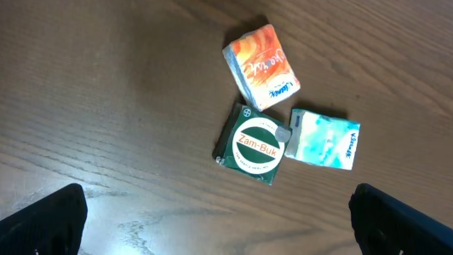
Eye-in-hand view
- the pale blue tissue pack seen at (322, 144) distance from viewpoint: 288mm
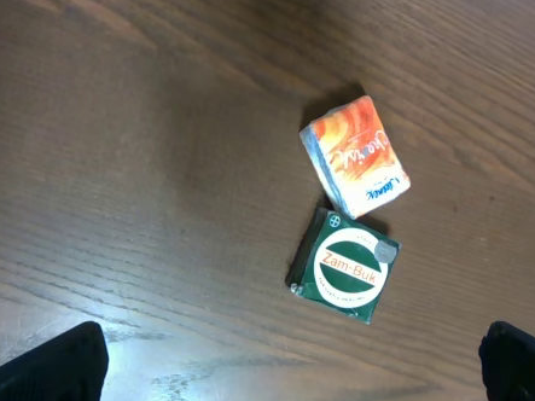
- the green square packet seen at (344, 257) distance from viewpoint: 269mm
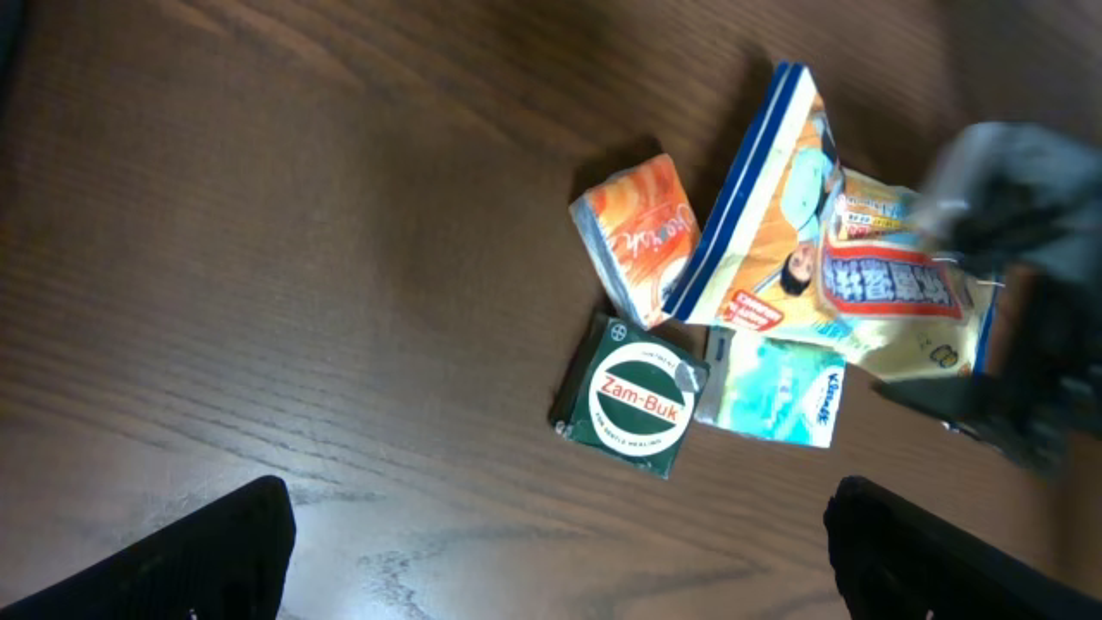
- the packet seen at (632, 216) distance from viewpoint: 265mm
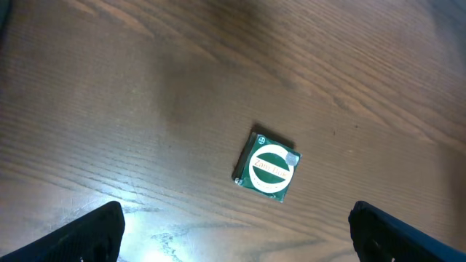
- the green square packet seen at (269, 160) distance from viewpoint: 269mm
